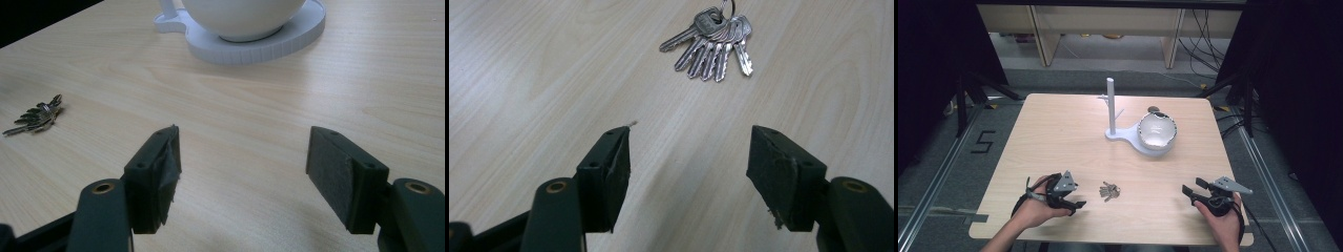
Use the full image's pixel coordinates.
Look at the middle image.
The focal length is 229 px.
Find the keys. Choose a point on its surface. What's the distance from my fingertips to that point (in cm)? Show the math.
Where the fingertips would meet: pixel (690, 140), depth ≈ 11.4 cm
Keys: pixel (714, 44), depth ≈ 16.7 cm
Forward = object depth - fingertip depth = 16.7 - 11.4 = 5.3 cm
Right of the fingertips ≈ 2.2 cm
Down from the fingertips ≈ -6.7 cm
Total distance = √(forward² + right² + down²) = √(5.3² + 2.2² + (-6.7)²) = 8.8 cm
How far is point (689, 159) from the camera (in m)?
0.138
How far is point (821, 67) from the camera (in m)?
0.155
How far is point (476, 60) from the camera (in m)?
0.178
